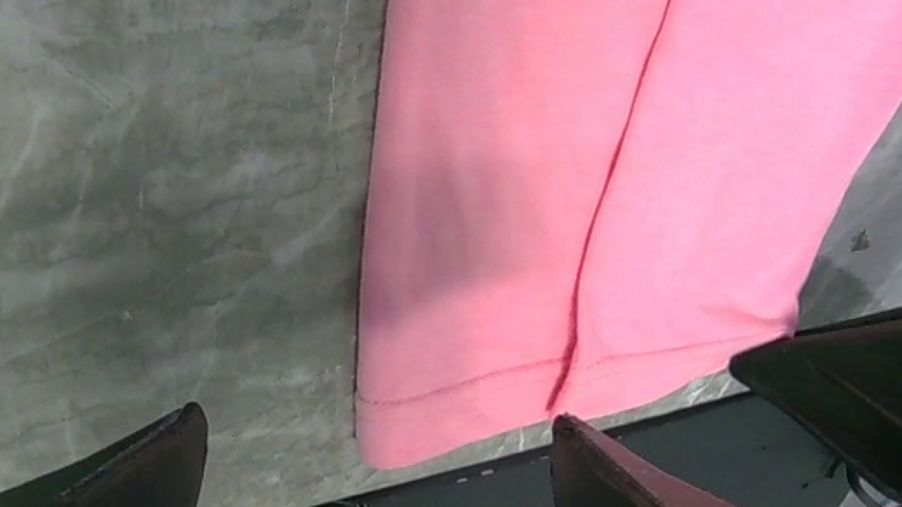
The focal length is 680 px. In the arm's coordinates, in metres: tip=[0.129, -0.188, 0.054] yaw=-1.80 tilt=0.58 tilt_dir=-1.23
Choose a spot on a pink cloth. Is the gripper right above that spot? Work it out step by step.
Pink cloth: at (632, 114)
Going straight down, the gripper lands at: (298, 324)
Offset right in the picture ≈ 0.105 m
Offset up in the picture ≈ 0.044 m
Picture right, in the arm's axes = (cos(yaw), sin(yaw)) = (cos(-1.80), sin(-1.80)) = (-0.227, -0.974)
Picture up, in the arm's axes = (-sin(yaw), cos(yaw)) = (0.974, -0.227)
Move = offset right · picture right + offset up · picture up = 0.105 · (-0.227, -0.974) + 0.044 · (0.974, -0.227) = (0.019, -0.112) m
Target = tip + move = (0.129, -0.188) + (0.019, -0.112) = (0.148, -0.300) m
Distance to move = √(0.019² + (-0.112)²) = 0.114 m
Lined up (within 0.02 m)? 0.114 ≥ 0.02, so no
